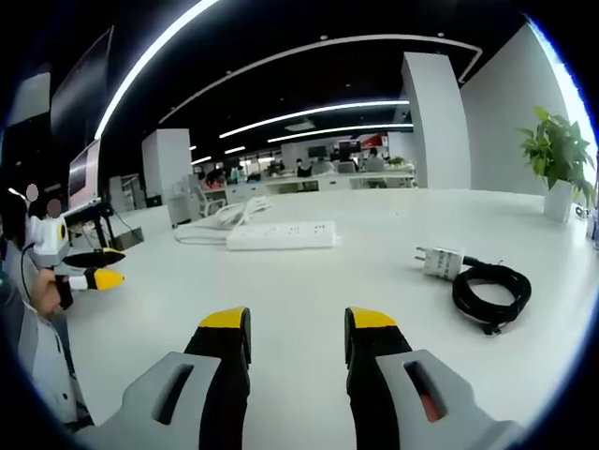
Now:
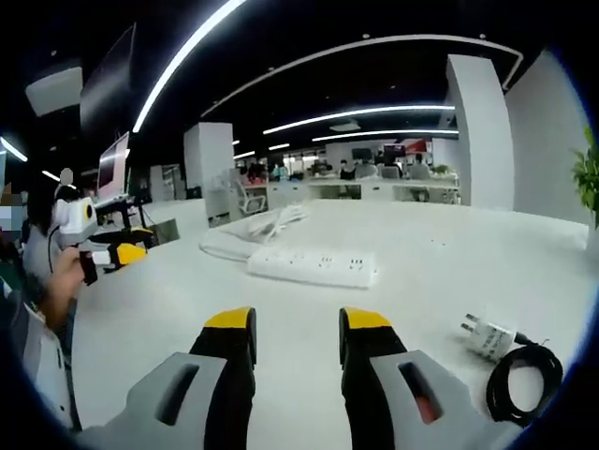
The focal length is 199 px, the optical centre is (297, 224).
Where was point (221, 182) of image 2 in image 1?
[180, 189]
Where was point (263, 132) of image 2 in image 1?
[219, 136]
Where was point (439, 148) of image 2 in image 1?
[394, 141]
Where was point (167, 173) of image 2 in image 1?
[126, 184]
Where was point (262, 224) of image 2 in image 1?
[231, 214]
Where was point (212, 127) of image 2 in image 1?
[170, 134]
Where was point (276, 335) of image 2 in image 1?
[262, 286]
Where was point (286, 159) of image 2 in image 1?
[243, 162]
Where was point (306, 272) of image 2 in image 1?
[278, 240]
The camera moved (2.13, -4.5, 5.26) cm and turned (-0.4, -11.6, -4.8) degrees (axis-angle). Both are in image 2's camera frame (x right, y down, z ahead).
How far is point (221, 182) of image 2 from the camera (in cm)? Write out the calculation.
In image 1: (180, 189)
Lens distortion: too large to triangulate
Depth ≈ 434.5 cm
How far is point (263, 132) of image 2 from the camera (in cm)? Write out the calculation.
In image 1: (219, 136)
Lens distortion: too large to triangulate
Depth ≈ 503.6 cm
